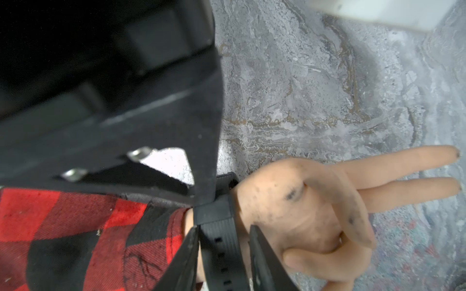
Input: You're looking through the wrist camera. How would you move to aim straight at the red-and-black checked fabric sleeve at (78, 241)? Roughly is fine. Write numbers in words.
Output: Ten centimetres left, two centimetres down.
Input: Up or down in my own frame, to aim at the black rubbery-strapped wristwatch at (214, 215)?
Output: Up.
Input: How far does the hand have to reach forward to get level with the red-and-black checked fabric sleeve at (78, 241)? Roughly is fine. Write numbers in words.
Output: One centimetre.
